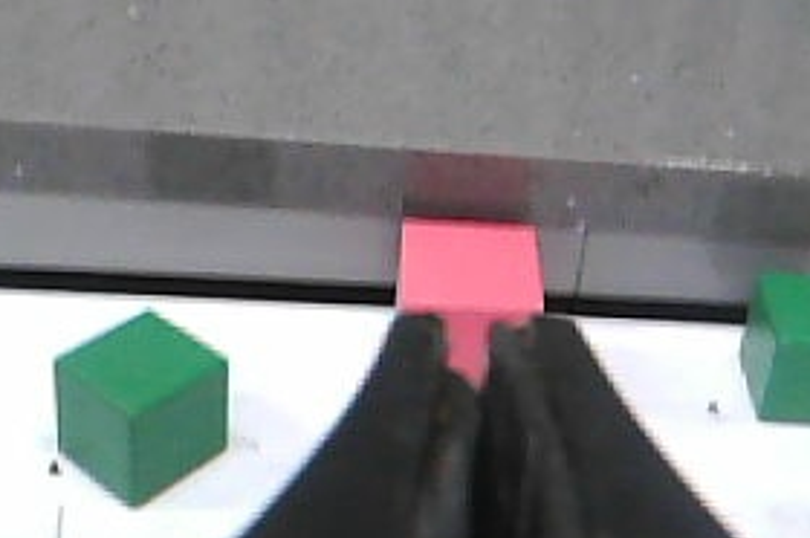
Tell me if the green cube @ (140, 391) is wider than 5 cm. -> yes
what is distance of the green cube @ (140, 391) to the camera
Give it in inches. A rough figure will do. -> The depth is 21 in.
